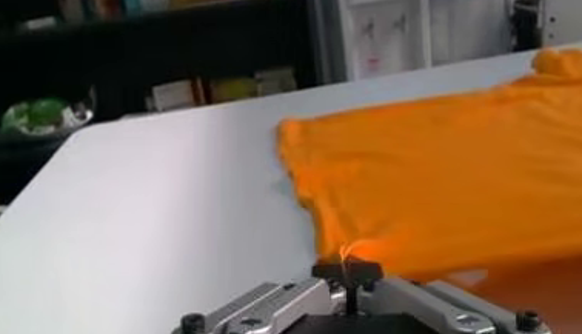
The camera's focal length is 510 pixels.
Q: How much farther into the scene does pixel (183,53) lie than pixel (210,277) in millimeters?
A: About 1561 millimeters.
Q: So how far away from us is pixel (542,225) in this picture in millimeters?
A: Estimated at 331 millimeters.
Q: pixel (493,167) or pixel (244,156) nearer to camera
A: Pixel (493,167) is the nearer one.
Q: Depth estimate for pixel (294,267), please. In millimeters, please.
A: Looks like 347 millimeters.
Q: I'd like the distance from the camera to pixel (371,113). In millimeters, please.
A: It's roughly 574 millimeters from the lens.
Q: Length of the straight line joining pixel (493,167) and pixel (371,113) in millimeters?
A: Estimated: 182 millimeters.
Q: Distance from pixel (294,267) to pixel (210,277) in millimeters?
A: Best guess: 58 millimeters.
